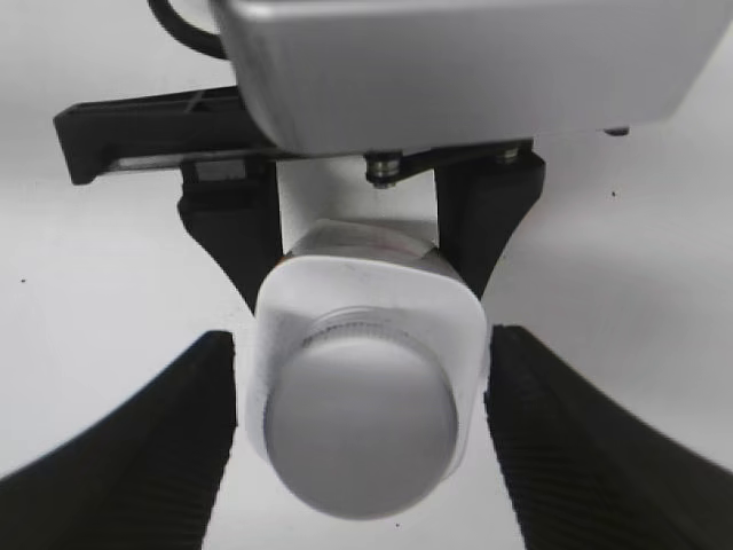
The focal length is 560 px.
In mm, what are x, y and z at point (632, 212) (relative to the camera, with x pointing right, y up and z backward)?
(101, 16, -217)

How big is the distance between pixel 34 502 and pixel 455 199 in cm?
12.0

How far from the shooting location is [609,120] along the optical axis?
77 millimetres

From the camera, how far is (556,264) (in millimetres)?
221

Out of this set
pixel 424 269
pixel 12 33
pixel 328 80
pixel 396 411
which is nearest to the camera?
pixel 328 80

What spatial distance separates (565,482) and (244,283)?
100 mm

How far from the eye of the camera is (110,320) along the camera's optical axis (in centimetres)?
23.2

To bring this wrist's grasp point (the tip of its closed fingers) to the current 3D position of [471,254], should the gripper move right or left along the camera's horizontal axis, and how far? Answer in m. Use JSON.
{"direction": "right", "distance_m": 0.030}

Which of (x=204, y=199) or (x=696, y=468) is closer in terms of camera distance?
(x=696, y=468)

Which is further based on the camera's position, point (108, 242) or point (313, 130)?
point (108, 242)

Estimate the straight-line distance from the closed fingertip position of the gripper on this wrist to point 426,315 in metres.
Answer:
0.019

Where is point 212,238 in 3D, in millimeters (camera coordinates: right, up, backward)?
(-40, 4, -144)

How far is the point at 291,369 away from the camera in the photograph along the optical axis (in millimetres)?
104

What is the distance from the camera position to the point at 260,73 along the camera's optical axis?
0.219ft

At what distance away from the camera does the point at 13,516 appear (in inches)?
2.42

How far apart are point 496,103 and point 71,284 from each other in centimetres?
21.3

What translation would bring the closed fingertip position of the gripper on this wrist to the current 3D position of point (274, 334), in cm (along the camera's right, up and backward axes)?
(-2.0, 0.7, -0.6)

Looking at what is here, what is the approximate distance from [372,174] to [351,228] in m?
0.045

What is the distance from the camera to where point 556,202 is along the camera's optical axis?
0.218 metres

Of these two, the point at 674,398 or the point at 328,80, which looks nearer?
the point at 328,80

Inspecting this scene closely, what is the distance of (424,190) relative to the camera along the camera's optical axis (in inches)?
8.65

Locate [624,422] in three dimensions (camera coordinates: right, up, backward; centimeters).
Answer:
(3.7, -2.5, -8.3)

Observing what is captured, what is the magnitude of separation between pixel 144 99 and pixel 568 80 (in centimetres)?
12.1

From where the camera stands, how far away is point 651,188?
0.709 feet

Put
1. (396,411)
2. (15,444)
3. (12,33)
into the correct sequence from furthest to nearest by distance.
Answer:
(15,444) > (12,33) > (396,411)

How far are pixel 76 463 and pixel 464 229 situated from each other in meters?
0.109

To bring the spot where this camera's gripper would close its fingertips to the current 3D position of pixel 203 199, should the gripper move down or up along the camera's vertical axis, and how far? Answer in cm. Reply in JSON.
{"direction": "up", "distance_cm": 3.9}
